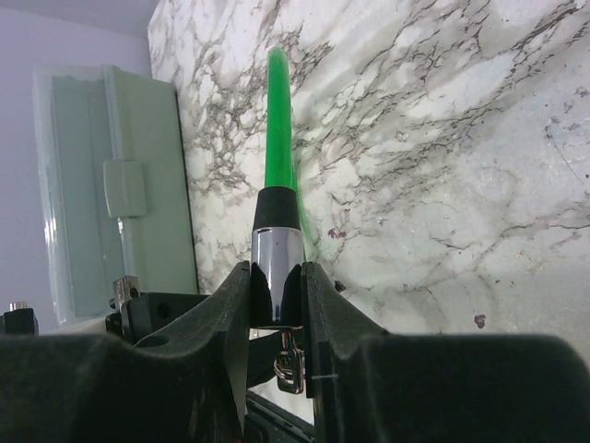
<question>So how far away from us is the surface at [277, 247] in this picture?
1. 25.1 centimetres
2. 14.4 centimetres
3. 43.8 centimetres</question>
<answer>2. 14.4 centimetres</answer>
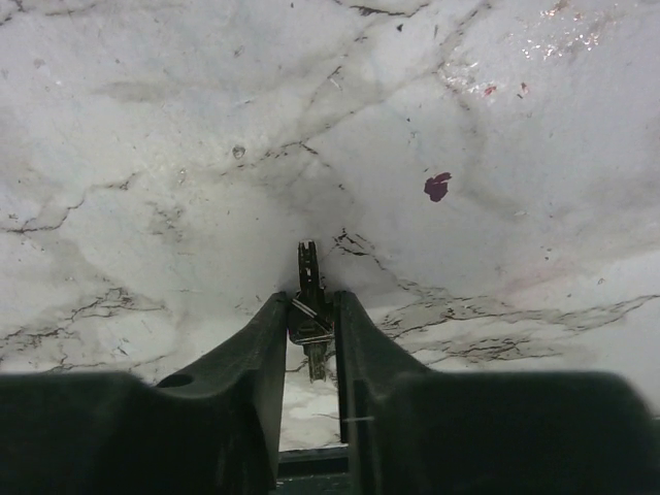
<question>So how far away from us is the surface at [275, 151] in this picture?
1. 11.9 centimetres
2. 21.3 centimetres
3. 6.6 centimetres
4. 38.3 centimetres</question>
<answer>1. 11.9 centimetres</answer>
